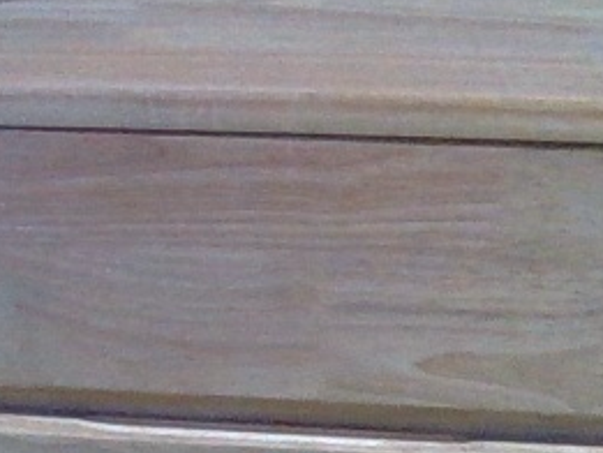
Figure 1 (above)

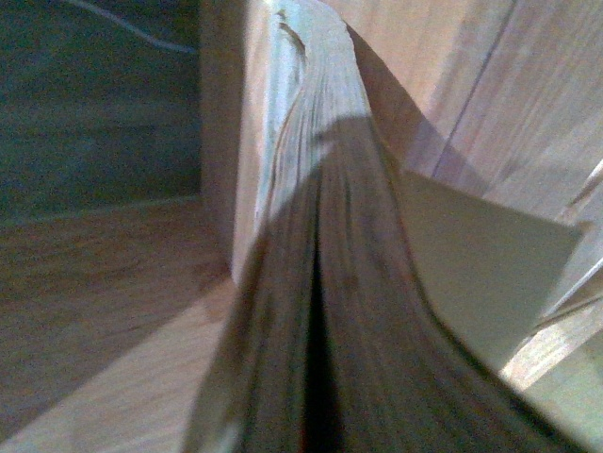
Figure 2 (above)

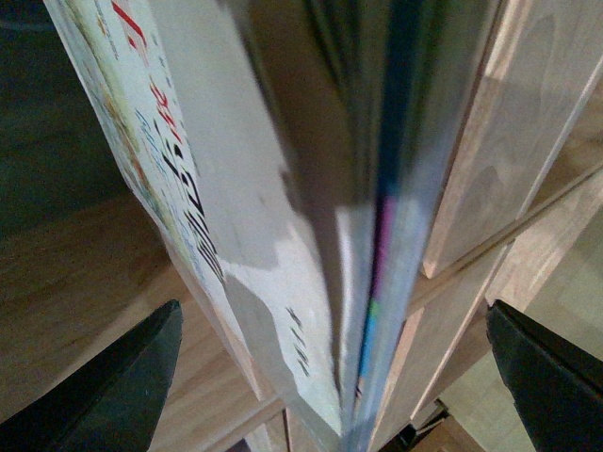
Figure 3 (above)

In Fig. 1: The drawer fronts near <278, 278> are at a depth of 40 cm.
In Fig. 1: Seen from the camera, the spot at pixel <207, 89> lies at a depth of 36 cm.
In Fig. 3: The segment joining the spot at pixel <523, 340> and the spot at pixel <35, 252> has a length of 46 cm.
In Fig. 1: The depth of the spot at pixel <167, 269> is 39 cm.
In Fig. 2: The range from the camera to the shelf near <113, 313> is 35 cm.
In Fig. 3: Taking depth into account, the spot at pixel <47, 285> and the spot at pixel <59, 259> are 4 cm apart.
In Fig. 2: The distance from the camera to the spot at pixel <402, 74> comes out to 13 cm.
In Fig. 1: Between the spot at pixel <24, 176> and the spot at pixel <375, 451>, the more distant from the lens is the spot at pixel <375, 451>.
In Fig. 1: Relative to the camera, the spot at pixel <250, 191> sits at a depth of 37 cm.
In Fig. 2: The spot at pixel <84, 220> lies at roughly 44 cm from the camera.
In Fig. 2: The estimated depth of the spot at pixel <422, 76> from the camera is 12 cm.
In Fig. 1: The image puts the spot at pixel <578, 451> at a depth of 45 cm.
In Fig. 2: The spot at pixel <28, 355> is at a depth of 31 cm.
